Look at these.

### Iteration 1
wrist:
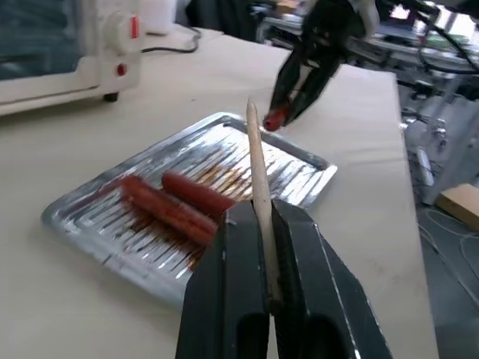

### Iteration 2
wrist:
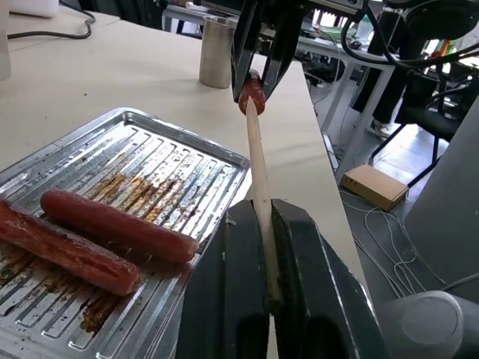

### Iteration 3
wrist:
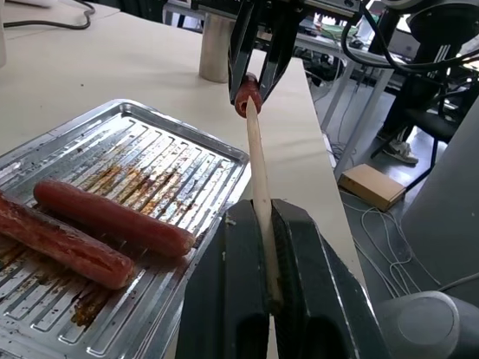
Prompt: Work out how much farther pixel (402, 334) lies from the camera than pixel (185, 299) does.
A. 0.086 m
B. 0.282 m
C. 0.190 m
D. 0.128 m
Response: B

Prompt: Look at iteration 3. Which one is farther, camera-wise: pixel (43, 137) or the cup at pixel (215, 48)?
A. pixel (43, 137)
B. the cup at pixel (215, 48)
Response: B

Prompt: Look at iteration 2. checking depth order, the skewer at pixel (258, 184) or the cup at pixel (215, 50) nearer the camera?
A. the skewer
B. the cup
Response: A

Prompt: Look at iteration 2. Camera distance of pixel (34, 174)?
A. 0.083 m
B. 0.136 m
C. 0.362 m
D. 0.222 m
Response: D

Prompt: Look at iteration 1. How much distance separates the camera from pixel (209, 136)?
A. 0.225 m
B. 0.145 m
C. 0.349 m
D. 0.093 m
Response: C

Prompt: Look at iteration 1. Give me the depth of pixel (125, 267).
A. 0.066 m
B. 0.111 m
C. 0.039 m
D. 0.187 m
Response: D

